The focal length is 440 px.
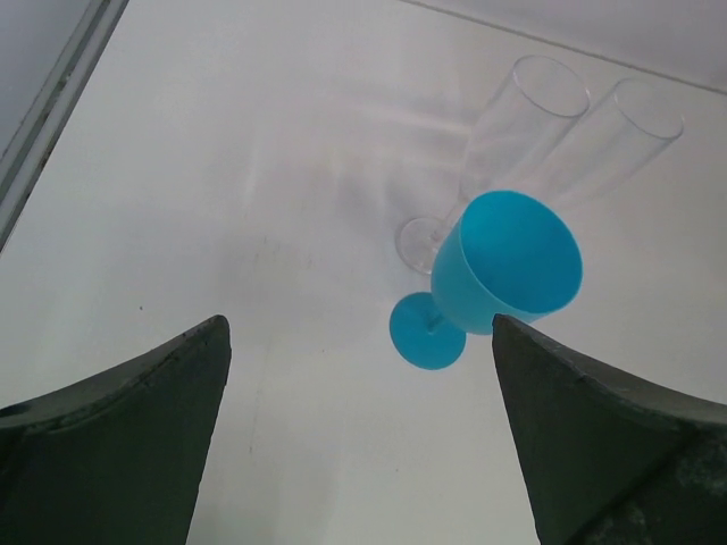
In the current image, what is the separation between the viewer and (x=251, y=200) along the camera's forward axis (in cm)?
42.9

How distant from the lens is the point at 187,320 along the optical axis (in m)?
0.366

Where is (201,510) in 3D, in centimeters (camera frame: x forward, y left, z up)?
(31.1, 11.7, -16.9)

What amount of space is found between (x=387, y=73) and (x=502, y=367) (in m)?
0.501

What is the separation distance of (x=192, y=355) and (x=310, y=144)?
0.394 m

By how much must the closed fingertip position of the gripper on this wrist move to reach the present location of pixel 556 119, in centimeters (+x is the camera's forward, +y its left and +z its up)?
(11.3, -11.5, 11.0)

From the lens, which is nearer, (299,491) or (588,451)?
(588,451)

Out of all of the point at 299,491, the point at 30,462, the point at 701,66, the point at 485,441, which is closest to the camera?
the point at 30,462

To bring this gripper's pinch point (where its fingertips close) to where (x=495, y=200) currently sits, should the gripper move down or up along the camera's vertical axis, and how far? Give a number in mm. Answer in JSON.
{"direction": "up", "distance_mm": 66}

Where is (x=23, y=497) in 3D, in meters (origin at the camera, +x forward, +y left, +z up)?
(0.061, 0.048, -0.031)

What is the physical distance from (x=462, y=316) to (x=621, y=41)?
25.99 inches

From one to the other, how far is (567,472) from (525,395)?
0.026 m

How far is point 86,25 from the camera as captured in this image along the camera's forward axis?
0.485 metres

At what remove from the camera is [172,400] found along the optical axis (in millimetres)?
104

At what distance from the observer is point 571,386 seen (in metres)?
0.093

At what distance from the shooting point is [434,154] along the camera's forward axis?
1.681 ft

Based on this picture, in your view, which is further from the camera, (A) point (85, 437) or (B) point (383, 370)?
(B) point (383, 370)

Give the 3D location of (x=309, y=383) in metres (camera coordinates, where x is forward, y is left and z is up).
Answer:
(0.367, 0.047, -0.091)

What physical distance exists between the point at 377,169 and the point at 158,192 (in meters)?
0.222

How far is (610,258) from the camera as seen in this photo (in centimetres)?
50.8

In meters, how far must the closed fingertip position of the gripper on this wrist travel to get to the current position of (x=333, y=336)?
0.244

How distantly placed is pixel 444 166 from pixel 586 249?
18.9cm

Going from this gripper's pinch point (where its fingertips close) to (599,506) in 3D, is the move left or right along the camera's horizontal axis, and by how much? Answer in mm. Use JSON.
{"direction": "right", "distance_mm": 46}

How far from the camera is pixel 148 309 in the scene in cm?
36.2

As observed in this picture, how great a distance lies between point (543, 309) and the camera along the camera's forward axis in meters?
0.267

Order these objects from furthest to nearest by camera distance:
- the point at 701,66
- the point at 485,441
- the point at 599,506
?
the point at 701,66 → the point at 485,441 → the point at 599,506

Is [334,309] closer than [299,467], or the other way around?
[299,467]
